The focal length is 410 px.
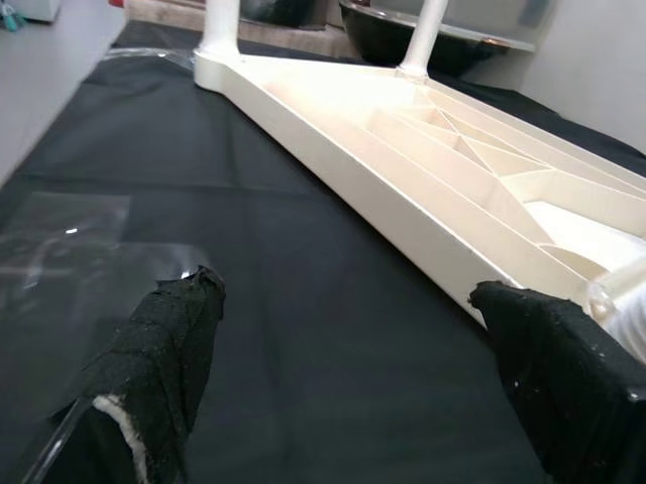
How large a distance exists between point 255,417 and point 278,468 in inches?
0.87

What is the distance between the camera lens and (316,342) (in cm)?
20.8

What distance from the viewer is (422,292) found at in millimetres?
258

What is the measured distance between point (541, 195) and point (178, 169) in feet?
1.062

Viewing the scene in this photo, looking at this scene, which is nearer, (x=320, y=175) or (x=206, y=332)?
(x=206, y=332)

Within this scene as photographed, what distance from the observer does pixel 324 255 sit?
0.879 ft

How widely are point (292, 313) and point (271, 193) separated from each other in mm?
125

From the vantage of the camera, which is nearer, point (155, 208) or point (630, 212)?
point (155, 208)

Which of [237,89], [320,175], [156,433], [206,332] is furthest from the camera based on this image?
[237,89]

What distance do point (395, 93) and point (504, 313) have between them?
0.500 meters

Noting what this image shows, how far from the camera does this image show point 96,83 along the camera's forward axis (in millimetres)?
414

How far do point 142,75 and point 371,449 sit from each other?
0.463 meters

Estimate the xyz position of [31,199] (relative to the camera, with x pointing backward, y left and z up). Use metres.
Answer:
(-0.247, 0.180, 0.027)

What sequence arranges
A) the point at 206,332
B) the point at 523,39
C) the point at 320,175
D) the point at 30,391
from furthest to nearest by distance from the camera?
the point at 523,39 > the point at 320,175 > the point at 30,391 > the point at 206,332

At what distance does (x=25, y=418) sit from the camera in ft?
0.485

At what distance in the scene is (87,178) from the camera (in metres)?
0.277

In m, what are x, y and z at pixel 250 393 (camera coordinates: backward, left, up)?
(-0.175, 0.033, -0.065)

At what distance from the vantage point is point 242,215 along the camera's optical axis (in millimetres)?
284

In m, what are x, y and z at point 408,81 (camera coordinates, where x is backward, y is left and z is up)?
(-0.568, -0.112, 0.225)

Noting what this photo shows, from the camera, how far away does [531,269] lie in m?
0.217

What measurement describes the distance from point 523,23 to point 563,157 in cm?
53.5

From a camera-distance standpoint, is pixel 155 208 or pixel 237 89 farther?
pixel 237 89

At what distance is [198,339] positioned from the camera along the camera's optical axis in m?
0.081
